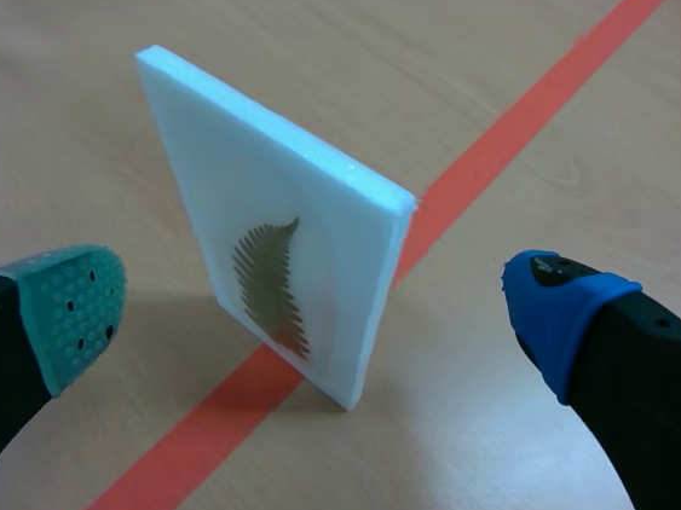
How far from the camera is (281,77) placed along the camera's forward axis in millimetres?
243

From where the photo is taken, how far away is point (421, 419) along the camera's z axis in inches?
6.46

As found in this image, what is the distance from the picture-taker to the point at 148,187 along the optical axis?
0.208m

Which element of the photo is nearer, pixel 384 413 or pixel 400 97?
pixel 384 413

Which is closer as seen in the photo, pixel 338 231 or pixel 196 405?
pixel 338 231

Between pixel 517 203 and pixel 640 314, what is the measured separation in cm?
14.1

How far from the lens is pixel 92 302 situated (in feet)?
0.334

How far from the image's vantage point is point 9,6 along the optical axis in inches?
10.41

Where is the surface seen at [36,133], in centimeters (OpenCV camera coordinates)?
(-14.0, -5.6, 22.1)

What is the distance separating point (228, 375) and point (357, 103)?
0.145m

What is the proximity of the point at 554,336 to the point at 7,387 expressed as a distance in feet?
0.337

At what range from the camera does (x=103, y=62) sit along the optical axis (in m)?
0.246

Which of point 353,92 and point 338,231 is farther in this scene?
point 353,92

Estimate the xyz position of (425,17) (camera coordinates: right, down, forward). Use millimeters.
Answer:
(49, -138, 271)

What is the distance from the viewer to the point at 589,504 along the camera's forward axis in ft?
0.499

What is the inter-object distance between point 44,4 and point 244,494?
280 mm

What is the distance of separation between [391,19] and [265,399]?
22.0 cm

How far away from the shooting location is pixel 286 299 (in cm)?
13.1

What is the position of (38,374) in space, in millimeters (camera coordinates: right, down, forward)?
(-56, 22, 90)

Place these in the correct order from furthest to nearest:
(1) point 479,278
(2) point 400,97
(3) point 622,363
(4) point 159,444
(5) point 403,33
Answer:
(5) point 403,33 → (2) point 400,97 → (1) point 479,278 → (4) point 159,444 → (3) point 622,363

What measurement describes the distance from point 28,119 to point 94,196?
0.060 m

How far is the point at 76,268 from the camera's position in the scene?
0.317ft

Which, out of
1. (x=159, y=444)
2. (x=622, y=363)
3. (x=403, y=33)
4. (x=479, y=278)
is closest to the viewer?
(x=622, y=363)
